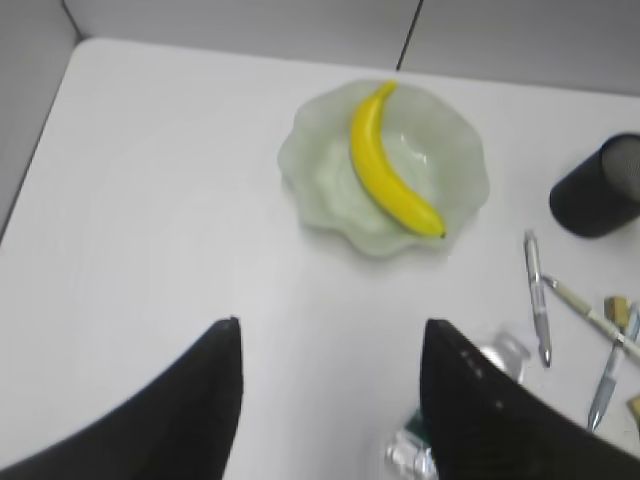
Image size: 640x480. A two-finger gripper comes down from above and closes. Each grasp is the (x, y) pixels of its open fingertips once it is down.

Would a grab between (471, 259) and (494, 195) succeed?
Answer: No

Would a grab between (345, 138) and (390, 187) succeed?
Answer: No

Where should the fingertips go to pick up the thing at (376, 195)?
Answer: [[353, 193], [395, 169]]

